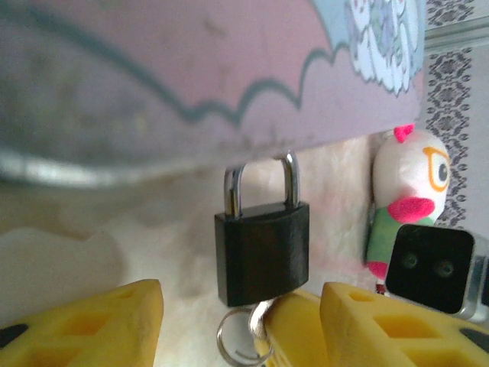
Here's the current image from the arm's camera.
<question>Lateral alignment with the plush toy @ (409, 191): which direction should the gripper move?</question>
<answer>Right.</answer>
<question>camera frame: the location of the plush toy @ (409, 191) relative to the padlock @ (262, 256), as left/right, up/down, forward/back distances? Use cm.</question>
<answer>Right: 18.0 centimetres, up: 1.6 centimetres, forward: 23.5 centimetres.</answer>
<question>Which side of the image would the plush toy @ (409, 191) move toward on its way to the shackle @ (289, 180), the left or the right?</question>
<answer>Left.</answer>
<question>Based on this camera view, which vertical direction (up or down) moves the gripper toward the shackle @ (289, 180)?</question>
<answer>Up.</answer>
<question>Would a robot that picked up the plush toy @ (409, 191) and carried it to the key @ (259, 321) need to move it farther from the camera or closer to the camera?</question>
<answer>Closer.</answer>
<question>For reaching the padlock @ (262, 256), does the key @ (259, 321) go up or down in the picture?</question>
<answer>Up.</answer>
